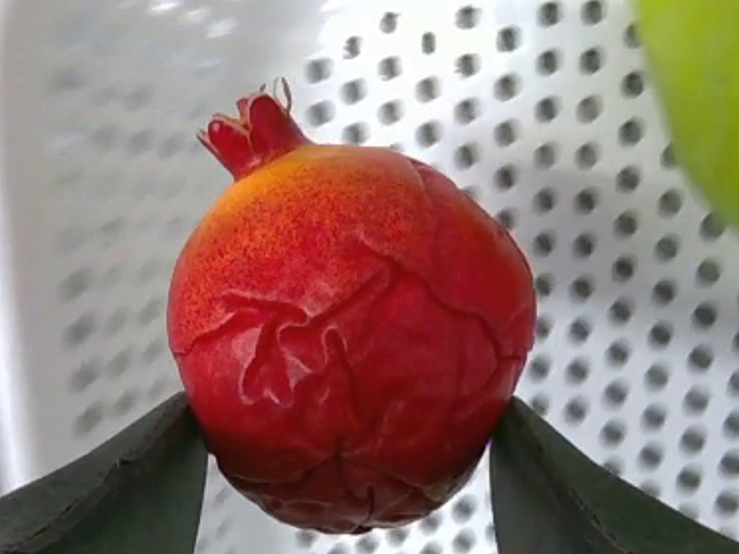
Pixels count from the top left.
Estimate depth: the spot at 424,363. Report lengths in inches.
4.5
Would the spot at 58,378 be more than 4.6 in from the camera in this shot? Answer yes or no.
yes
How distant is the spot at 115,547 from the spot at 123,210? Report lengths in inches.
4.7
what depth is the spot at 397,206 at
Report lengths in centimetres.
11.8
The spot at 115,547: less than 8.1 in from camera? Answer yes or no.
yes
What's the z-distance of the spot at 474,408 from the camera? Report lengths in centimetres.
12.2
